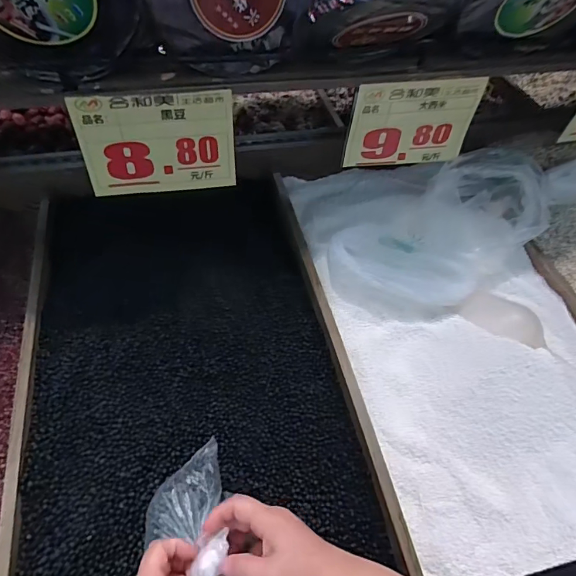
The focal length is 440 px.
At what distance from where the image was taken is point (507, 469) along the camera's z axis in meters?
0.580

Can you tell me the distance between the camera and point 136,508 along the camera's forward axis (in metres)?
0.515

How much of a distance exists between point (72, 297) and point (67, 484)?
0.301 metres

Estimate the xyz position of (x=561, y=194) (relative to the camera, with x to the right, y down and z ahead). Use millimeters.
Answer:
(503, -172, 816)

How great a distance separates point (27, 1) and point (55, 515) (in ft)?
1.845

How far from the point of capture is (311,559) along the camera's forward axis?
0.377 meters

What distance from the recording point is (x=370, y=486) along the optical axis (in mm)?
552

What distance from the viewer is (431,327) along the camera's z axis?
2.319ft

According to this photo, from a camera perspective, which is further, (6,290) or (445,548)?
(6,290)

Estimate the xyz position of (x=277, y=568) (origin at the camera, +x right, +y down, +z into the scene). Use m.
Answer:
(-0.009, 0.236, 0.375)

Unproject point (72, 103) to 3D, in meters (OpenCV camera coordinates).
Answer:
(-0.276, -0.235, 0.568)

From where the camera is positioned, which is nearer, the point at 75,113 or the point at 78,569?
the point at 78,569

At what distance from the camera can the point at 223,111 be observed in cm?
61.9

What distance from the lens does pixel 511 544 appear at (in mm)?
525

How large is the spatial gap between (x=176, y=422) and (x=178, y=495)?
12.8cm

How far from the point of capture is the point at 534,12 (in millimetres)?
599

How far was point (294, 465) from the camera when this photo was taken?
57.5 centimetres

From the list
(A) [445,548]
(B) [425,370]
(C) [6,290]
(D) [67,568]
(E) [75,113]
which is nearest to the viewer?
(D) [67,568]

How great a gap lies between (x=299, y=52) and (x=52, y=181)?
1.645ft

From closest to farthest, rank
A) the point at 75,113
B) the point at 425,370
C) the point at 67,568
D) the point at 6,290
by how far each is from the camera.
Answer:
the point at 67,568 < the point at 75,113 < the point at 425,370 < the point at 6,290

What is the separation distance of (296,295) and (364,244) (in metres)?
0.140

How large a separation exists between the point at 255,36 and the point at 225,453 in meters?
0.542
